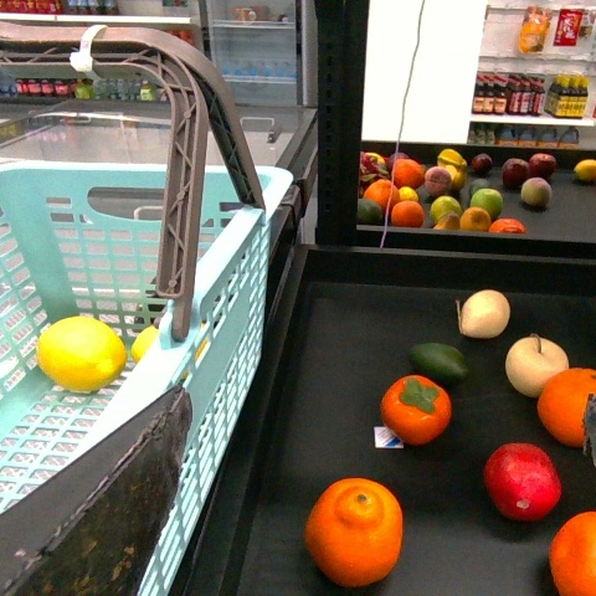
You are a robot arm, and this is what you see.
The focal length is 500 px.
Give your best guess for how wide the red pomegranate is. approx. 2.9 inches
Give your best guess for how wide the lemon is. approx. 2.9 inches
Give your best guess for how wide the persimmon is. approx. 3.3 inches
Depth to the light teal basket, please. approx. 18.4 inches
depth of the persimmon approx. 23.7 inches
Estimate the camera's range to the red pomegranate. approx. 20.0 inches
